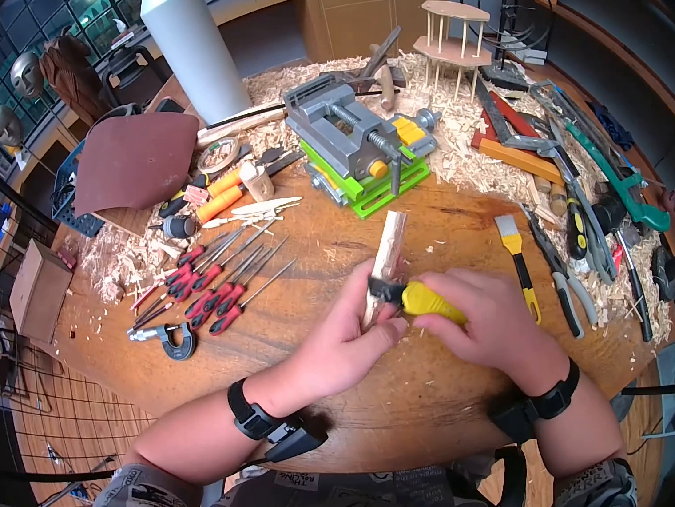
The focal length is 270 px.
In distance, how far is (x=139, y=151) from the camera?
0.358 meters

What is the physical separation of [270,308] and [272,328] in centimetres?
2.7

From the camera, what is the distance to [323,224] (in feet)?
1.214

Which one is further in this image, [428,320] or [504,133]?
[504,133]

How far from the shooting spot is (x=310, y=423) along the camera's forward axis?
24.5cm

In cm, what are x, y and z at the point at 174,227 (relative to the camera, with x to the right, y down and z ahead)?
(-25.2, -4.0, 36.9)

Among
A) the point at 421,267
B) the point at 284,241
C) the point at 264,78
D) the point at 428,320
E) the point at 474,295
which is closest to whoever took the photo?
the point at 474,295

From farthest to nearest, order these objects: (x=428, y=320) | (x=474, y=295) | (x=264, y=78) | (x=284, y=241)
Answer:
1. (x=264, y=78)
2. (x=284, y=241)
3. (x=428, y=320)
4. (x=474, y=295)

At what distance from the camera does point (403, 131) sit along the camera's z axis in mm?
363

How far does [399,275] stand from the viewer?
0.324 meters

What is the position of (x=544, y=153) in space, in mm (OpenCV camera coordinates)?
(313, -146, 301)

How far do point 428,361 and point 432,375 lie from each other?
1.7cm

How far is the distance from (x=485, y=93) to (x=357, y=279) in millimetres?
471

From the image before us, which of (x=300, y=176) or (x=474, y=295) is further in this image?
(x=300, y=176)

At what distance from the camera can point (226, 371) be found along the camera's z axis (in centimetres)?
30.2

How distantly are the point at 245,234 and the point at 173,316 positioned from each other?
6.46 inches

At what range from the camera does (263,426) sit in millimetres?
211

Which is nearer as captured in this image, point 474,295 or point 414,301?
point 474,295

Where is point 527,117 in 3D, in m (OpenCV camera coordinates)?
(0.364, -0.253, 0.378)

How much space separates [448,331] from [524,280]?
0.164 m

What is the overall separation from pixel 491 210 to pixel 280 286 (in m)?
0.311

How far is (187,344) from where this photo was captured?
30.7 centimetres

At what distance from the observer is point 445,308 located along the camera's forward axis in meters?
0.239
